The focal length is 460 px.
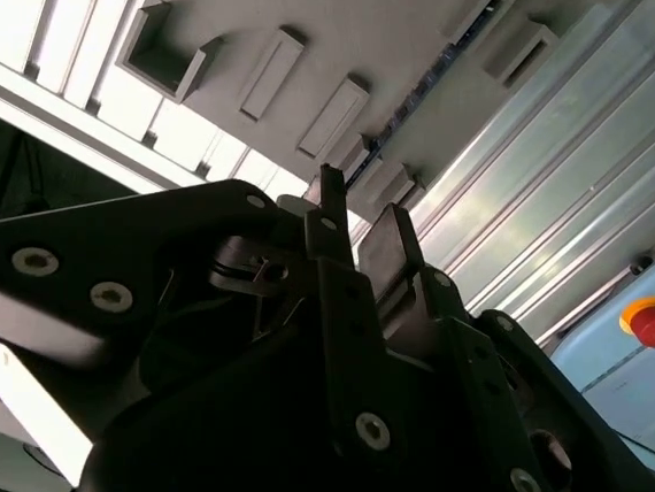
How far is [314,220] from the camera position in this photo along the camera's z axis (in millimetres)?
120

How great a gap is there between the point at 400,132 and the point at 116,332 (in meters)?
0.254

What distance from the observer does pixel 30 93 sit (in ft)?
0.947

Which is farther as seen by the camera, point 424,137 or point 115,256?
point 424,137

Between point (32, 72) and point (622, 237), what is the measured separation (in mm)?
428

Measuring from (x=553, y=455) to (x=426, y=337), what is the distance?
0.035 m

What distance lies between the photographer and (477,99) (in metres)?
0.283

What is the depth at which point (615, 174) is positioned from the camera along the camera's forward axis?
31.6 cm

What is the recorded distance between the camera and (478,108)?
28.7 centimetres

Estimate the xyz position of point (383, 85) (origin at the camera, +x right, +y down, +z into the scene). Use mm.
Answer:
(34, -98, 278)

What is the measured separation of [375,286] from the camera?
0.470 ft

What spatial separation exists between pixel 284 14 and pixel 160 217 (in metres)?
0.207

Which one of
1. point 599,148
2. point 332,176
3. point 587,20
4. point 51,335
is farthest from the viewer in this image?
point 599,148

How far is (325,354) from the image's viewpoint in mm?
78

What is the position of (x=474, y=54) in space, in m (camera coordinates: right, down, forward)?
(0.087, -0.114, 0.269)

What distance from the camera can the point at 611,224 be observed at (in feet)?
1.108

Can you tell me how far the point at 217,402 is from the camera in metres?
0.067

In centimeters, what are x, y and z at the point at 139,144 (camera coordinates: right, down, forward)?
(-12.8, -6.9, 30.8)

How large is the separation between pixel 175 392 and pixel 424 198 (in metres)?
0.283

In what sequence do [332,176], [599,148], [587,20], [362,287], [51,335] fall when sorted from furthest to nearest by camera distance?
[599,148] → [587,20] → [332,176] → [362,287] → [51,335]

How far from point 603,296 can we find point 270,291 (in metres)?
0.359

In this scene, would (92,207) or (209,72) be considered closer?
(92,207)

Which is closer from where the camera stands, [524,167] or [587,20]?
[587,20]
